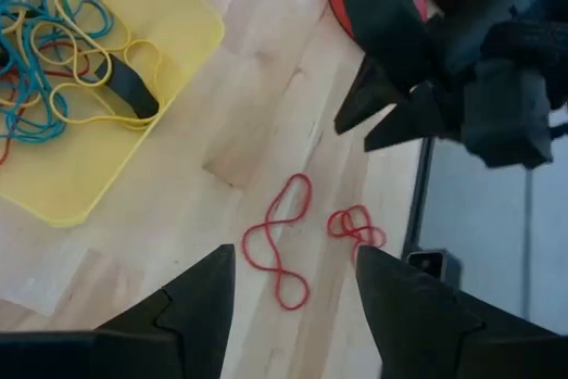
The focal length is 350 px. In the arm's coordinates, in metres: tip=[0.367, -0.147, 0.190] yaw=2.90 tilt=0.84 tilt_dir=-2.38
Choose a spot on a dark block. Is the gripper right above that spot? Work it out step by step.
Dark block: pixel (133, 92)
Going straight down, the gripper lands at: (150, 294)
Gap right in the image ~ -0.035 m
Gap up in the image ~ 0.147 m
Image right, in the arm's axes = (cos(yaw), sin(yaw)) = (cos(2.90), sin(2.90)) = (-0.971, 0.239)
Image up, in the arm's axes = (-sin(yaw), cos(yaw)) = (-0.239, -0.971)
Move = gap right * image right + gap up * image up = -0.035 * (-0.971, 0.239) + 0.147 * (-0.239, -0.971) = (-0.001, -0.151) m
Target = tip + move = (0.367, -0.147) + (-0.001, -0.151) = (0.366, -0.298) m
Distance to move = sqrt((-0.001)**2 + (-0.151)**2) = 0.151 m
Lined up (within 0.02 m)? 0.151 >= 0.02, so no
